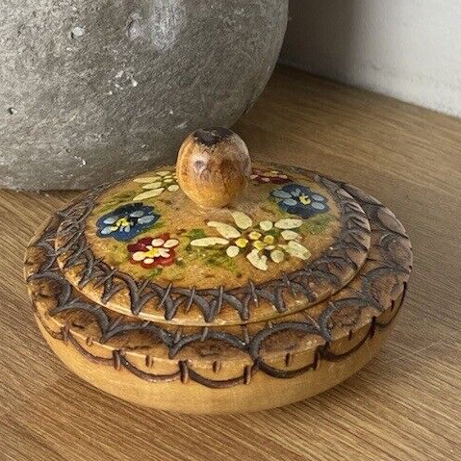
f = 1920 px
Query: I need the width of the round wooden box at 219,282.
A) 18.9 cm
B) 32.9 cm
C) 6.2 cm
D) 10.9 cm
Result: D) 10.9 cm
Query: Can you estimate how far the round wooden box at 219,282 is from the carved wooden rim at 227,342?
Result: 1.9 cm
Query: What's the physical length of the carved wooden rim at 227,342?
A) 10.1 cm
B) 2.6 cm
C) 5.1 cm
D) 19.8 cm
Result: A) 10.1 cm
